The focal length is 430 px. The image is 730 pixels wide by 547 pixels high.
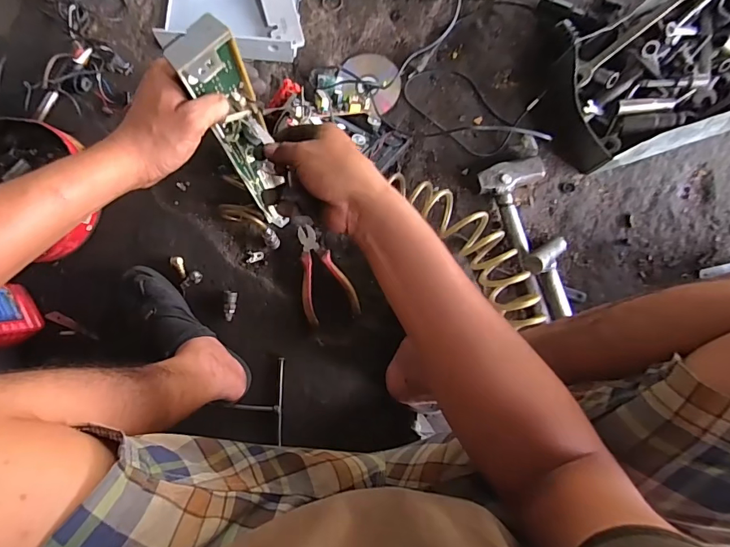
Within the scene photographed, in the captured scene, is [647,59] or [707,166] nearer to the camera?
[647,59]

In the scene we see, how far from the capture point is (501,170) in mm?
722

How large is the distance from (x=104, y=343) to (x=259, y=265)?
1.009 feet

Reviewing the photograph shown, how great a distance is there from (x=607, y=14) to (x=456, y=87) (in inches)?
10.78

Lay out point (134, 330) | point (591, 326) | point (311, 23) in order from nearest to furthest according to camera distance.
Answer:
1. point (591, 326)
2. point (134, 330)
3. point (311, 23)

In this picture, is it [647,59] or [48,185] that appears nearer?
[48,185]

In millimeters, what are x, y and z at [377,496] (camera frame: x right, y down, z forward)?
(7, 160, 308)

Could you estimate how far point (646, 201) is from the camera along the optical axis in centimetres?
77.3

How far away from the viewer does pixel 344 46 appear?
30.41 inches

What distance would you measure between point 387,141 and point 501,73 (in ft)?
0.809

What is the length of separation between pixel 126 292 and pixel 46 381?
1.397ft

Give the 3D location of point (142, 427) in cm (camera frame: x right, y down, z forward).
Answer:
(-21.2, 14.7, 38.5)

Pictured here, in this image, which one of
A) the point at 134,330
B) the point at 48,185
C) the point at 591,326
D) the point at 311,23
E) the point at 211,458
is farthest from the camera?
the point at 311,23

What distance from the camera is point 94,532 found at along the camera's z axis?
0.246m

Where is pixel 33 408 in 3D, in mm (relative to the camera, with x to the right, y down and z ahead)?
(-232, 95, 275)

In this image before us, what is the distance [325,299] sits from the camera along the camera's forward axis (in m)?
0.720

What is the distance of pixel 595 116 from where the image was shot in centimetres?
73.9

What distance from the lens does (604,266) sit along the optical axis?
767 mm

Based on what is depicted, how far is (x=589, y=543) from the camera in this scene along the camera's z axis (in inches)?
10.19

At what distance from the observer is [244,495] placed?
341mm

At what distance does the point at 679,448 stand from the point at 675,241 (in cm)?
55.7

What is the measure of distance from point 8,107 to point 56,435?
749mm

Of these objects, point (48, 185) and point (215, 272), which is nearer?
point (48, 185)
